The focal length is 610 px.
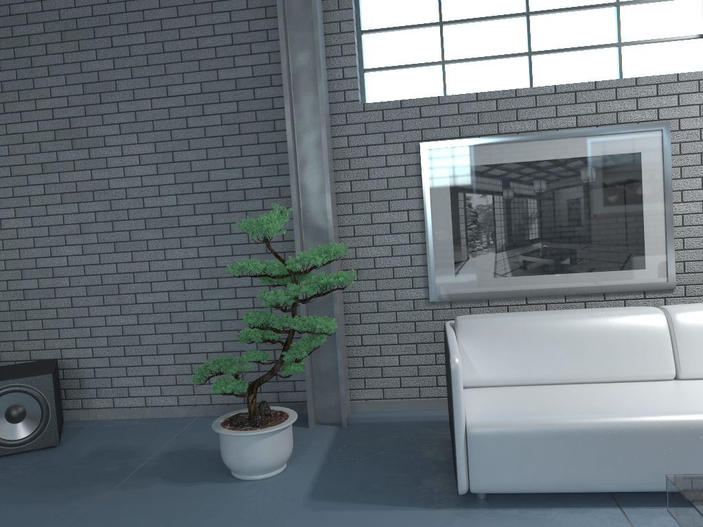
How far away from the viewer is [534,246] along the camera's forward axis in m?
3.79

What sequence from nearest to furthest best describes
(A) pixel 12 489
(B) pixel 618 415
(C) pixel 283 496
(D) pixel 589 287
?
(B) pixel 618 415 < (C) pixel 283 496 < (A) pixel 12 489 < (D) pixel 589 287

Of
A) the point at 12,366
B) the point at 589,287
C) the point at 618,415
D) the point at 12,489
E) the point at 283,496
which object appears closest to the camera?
the point at 618,415

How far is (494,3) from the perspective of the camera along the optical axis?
12.9 feet

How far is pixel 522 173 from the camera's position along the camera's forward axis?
3.77 metres

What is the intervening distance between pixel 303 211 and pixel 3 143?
2.21 m

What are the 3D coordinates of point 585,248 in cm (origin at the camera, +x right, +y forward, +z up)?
(145, 376, 10)

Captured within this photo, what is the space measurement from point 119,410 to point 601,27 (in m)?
4.09

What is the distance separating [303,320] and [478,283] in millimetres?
1432

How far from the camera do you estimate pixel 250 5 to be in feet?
12.9

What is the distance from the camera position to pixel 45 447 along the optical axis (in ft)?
12.1

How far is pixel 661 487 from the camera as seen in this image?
97.4 inches

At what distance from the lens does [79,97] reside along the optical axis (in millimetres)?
4112

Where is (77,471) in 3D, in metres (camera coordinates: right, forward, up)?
(-1.49, 3.32, -1.14)

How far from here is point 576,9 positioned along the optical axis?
3.85 m

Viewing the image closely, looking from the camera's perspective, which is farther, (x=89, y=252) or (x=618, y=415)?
(x=89, y=252)

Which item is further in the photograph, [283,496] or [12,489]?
[12,489]

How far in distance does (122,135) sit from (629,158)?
3.26 meters

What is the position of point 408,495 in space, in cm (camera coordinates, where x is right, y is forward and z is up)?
(26, 276, -105)

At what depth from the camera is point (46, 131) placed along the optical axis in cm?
416

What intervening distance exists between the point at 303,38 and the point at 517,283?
2008mm

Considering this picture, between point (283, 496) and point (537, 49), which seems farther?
point (537, 49)

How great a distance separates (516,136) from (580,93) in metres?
0.45
